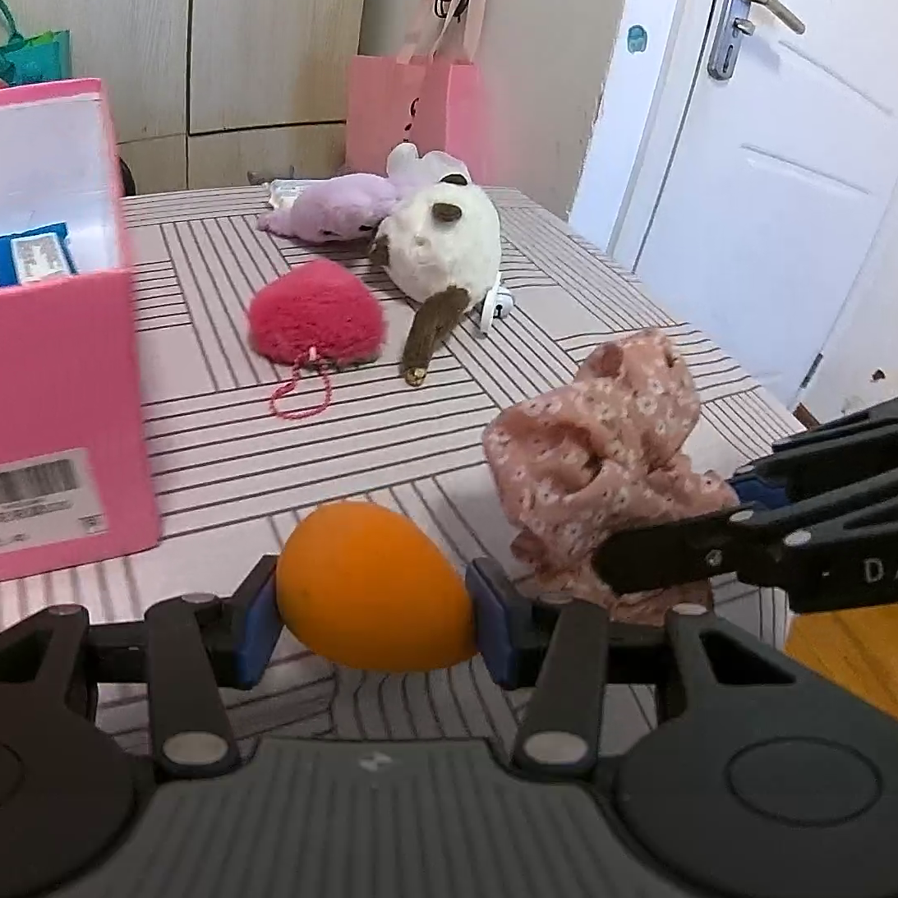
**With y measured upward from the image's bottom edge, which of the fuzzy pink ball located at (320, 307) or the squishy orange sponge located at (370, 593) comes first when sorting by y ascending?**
The squishy orange sponge

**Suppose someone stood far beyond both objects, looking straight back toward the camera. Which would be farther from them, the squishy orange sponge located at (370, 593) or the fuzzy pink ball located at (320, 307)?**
The squishy orange sponge

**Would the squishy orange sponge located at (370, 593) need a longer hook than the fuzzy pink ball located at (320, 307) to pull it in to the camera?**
No

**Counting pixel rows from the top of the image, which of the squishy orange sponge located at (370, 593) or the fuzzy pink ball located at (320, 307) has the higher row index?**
The squishy orange sponge

